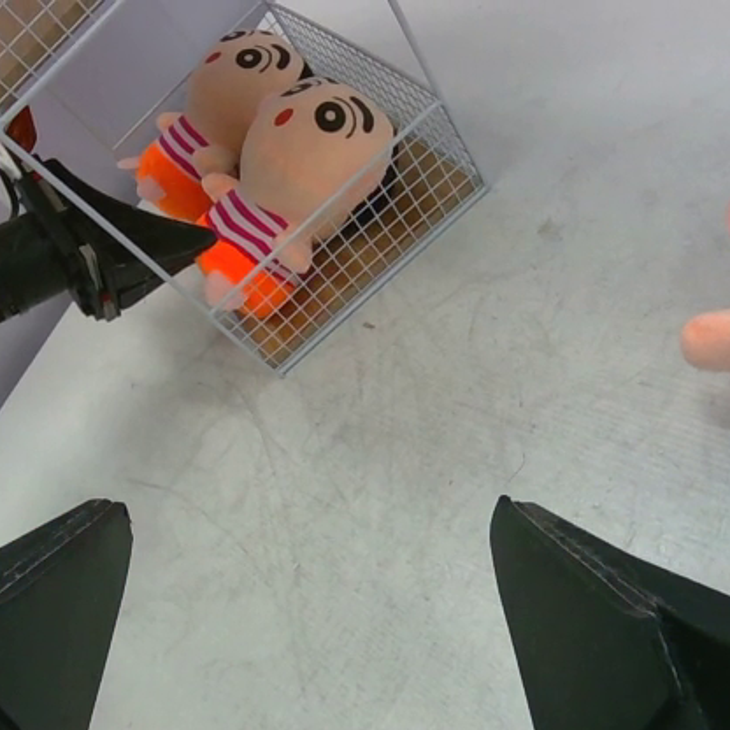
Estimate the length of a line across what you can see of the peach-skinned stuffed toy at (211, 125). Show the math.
Real span ~ 16.6 cm
Opposite edges: (151, 201), (281, 39)
Apparent span = sqrt((281 - 151)**2 + (201 - 39)**2) = 208 px
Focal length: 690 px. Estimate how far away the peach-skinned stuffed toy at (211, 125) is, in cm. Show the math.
Distance from the camera = focal length * real span / apparent span = 690 * 16.6 / 208 = 55.1 cm
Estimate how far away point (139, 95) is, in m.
0.740
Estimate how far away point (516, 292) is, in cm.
41.7
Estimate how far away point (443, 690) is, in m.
0.335
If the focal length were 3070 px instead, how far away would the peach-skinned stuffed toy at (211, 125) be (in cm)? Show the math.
Distance from the camera = focal length * real span / apparent span = 3070 * 16.6 / 208 = 245.0 cm
